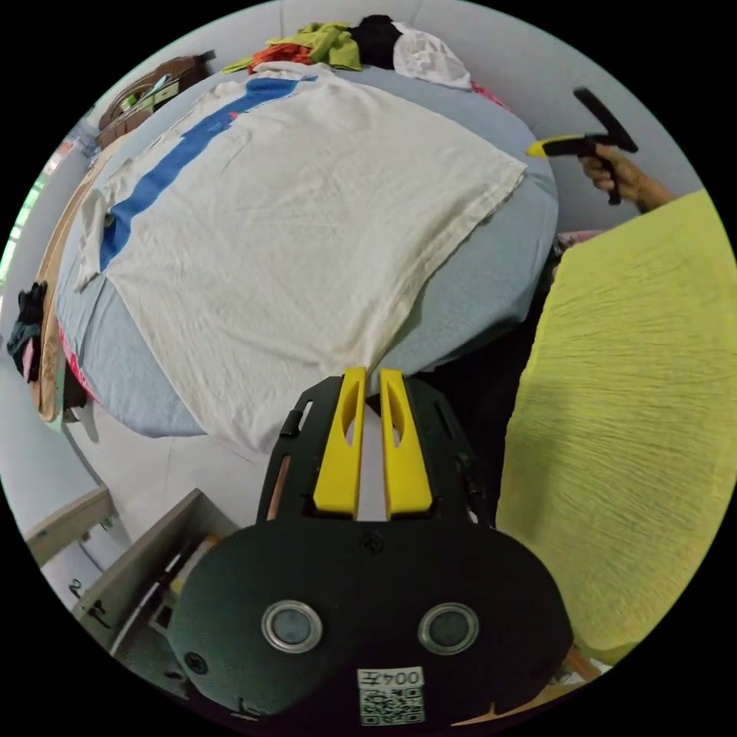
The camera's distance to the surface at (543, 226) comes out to 0.229 m.
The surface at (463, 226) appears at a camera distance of 0.209 m.
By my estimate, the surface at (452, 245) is 0.209 m from the camera.
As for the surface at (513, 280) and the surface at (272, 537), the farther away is the surface at (513, 280).
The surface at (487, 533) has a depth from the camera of 0.046 m.
